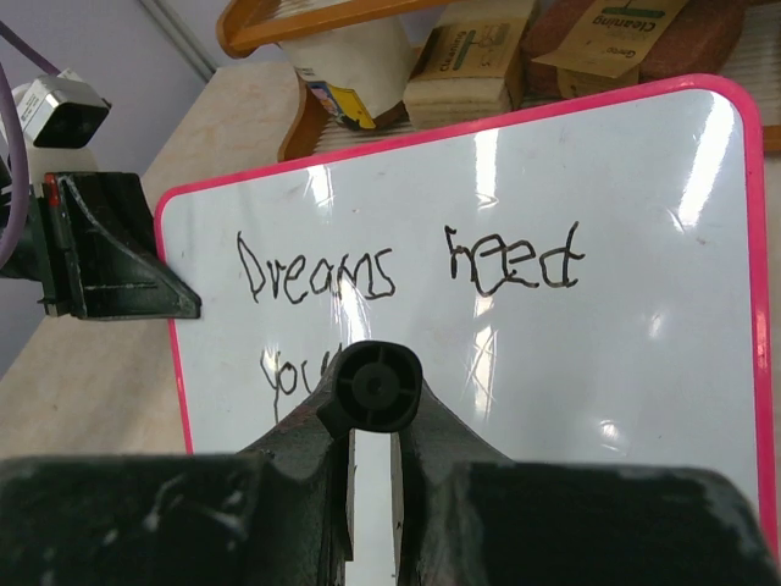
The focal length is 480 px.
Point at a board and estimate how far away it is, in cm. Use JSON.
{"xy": [565, 255], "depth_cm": 22.4}
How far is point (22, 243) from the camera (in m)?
0.329
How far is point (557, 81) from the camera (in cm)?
42.6
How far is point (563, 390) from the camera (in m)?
0.231
